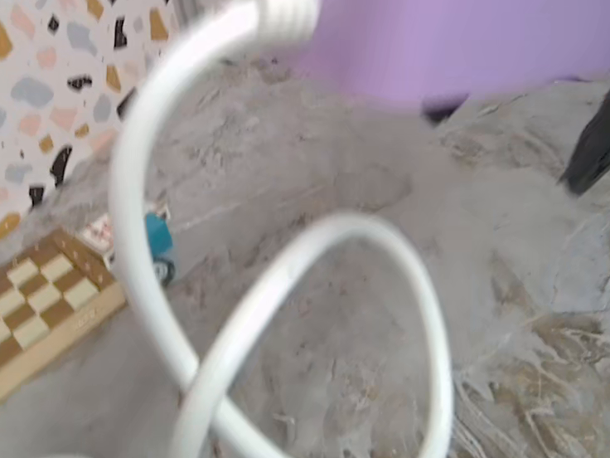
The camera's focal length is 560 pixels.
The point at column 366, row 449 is 0 millimetres above the tabletop.
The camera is 353 millimetres above the tabletop.
